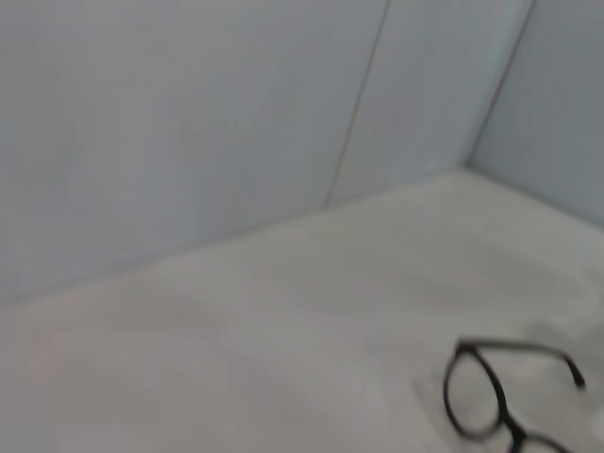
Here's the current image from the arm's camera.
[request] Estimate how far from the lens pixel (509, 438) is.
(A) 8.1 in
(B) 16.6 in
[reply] (B)
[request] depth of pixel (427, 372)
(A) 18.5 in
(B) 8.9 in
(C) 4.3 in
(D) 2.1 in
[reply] (A)
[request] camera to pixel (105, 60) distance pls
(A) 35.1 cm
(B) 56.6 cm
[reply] (A)
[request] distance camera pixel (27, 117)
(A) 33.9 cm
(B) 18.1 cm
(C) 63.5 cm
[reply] (A)
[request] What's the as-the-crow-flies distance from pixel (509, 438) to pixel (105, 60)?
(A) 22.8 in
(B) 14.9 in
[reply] (B)
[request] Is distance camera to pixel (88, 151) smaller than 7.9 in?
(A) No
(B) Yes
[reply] (A)
